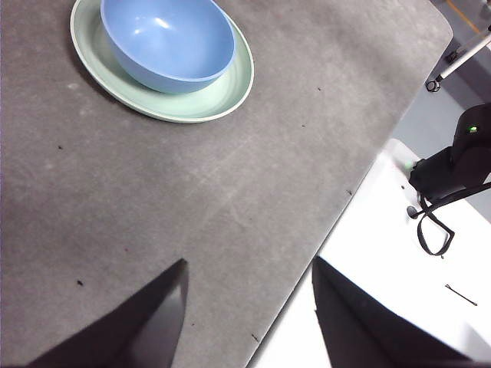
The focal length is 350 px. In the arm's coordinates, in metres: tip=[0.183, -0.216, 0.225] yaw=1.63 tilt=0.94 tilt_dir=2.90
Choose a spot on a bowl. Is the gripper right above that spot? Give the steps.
Bowl: at (169, 43)
Going straight down, the gripper lands at: (160, 336)
Gap right in the picture ≈ -0.035 m (measured parallel to the ground, though from here the point appears right of the landing spot)
Gap up in the picture ≈ 0.313 m
Picture right, in the arm's axes = (cos(yaw), sin(yaw)) = (cos(1.63), sin(1.63)) = (-0.059, 0.998)
Picture up, in the arm's axes = (-sin(yaw), cos(yaw)) = (-0.998, -0.059)
Move = gap right · picture right + gap up · picture up = -0.035 · (-0.059, 0.998) + 0.313 · (-0.998, -0.059) = (-0.310, -0.053) m
Goal = tip + move = (0.183, -0.216) + (-0.310, -0.053) = (-0.127, -0.269) m
Distance to move = √((-0.310)² + (-0.053)²) = 0.314 m
Lined up (within 0.02 m)? 0.314 ≥ 0.02, so no
